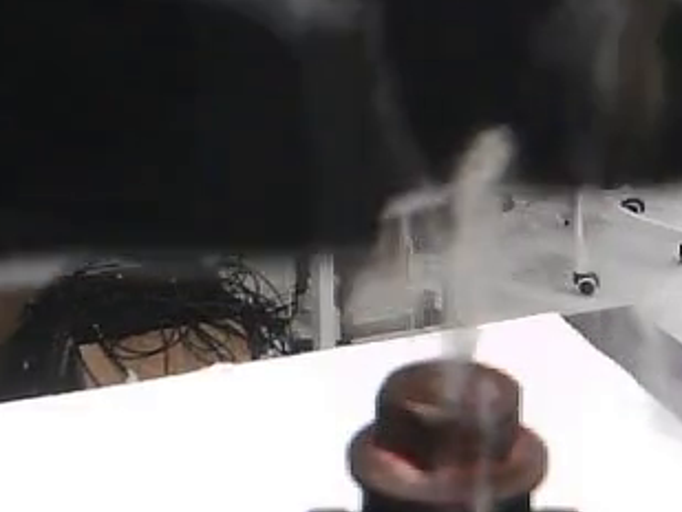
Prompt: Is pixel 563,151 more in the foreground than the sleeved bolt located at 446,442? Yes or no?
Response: No.

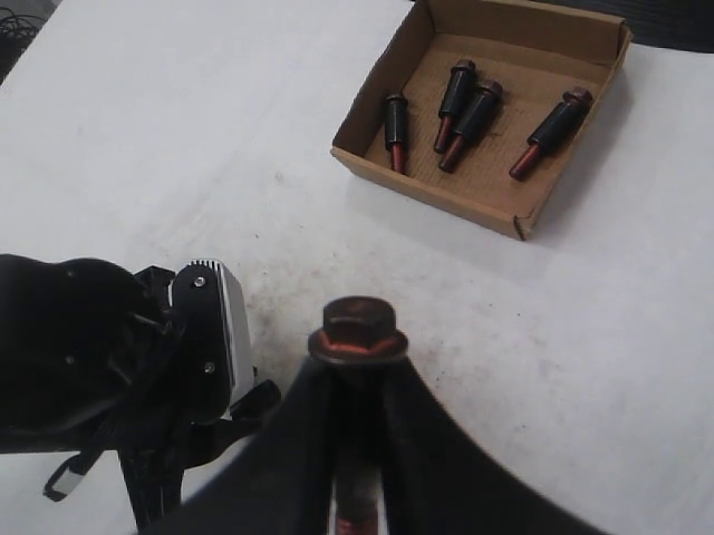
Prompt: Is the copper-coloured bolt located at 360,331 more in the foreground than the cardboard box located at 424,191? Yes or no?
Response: Yes.

